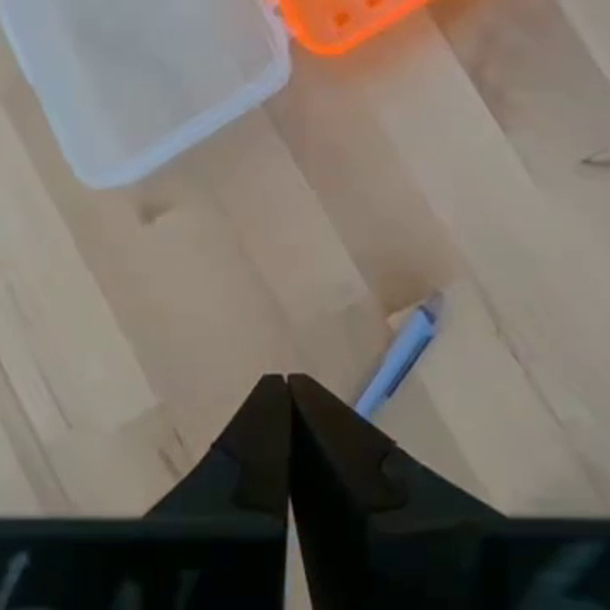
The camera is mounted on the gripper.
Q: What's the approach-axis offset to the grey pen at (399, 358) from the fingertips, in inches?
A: 6.3 in
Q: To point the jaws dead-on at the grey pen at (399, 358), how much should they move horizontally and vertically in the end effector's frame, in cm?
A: Right by 7.4 cm / down by 6.9 cm
